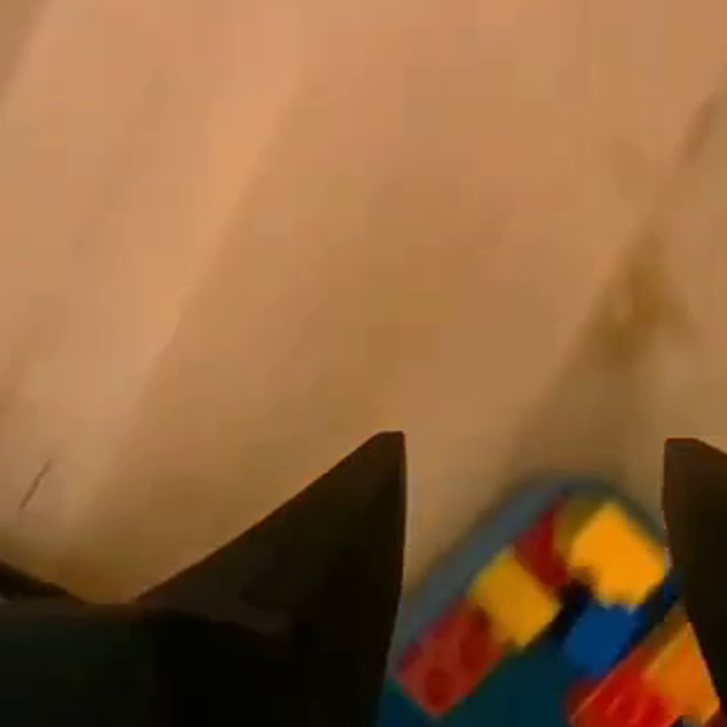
1. Is the red block near 453,655 narrow enough to fit in the gripper, which opens to 1 centimetre?
No.
2. Does the yellow block near 516,600 measure wider than 1 centimetre?
Yes.
3. left or right: which way should the yellow block near 516,600 move to be centred horizontally in the shot?
left
